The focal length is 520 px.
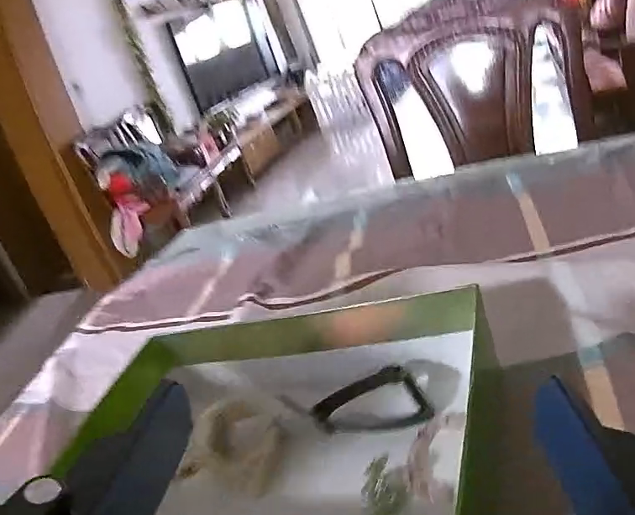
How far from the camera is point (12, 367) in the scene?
278.1 cm

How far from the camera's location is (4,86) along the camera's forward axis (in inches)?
109.30

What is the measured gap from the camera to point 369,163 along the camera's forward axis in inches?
139.08

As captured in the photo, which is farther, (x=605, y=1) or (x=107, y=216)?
(x=107, y=216)

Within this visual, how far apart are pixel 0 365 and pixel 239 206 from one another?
206.5 centimetres

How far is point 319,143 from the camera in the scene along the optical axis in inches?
180.01

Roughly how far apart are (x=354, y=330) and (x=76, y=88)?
3564 mm

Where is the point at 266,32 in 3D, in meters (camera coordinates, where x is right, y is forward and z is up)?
(-0.604, 5.363, 2.494)

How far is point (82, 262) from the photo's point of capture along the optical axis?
3.318 m

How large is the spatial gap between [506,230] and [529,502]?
314mm

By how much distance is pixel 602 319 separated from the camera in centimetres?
32.8

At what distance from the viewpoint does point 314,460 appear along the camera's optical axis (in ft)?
1.080

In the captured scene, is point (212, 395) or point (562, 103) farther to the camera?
point (562, 103)

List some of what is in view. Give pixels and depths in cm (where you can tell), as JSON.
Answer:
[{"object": "blurred pale pink bracelet", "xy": [428, 451]}, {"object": "wooden chair", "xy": [476, 94], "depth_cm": 91.2}, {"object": "box", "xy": [483, 455]}]

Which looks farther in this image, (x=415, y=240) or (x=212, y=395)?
(x=415, y=240)

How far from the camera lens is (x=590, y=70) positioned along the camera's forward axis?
2272mm

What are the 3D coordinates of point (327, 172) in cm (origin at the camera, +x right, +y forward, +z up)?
(6.7, 374.5, 62.1)

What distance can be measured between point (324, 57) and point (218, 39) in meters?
1.575
